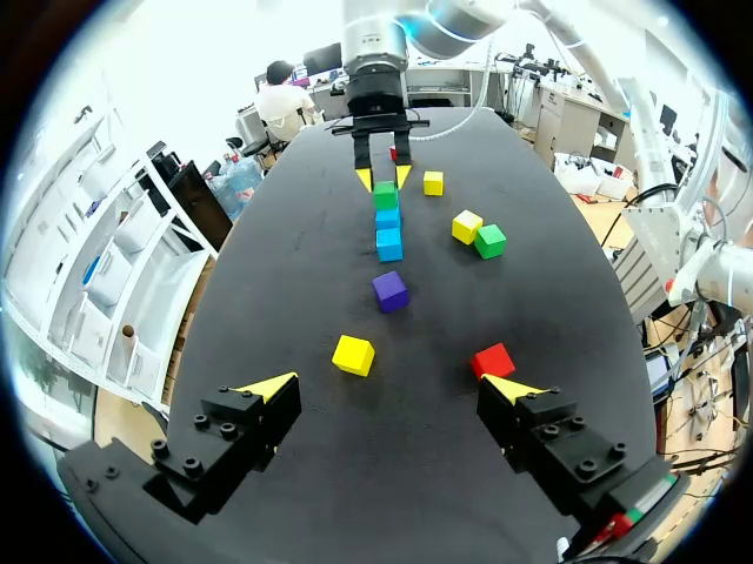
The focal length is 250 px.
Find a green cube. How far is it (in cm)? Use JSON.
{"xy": [490, 241], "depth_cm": 28.5}
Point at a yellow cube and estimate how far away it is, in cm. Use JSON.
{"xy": [354, 353], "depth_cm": 23.1}
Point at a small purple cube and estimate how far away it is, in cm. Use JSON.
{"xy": [391, 290], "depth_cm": 26.5}
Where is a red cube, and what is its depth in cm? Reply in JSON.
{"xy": [492, 361], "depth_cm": 20.8}
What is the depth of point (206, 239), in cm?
148.5
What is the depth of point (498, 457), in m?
0.178
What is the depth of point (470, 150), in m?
0.476
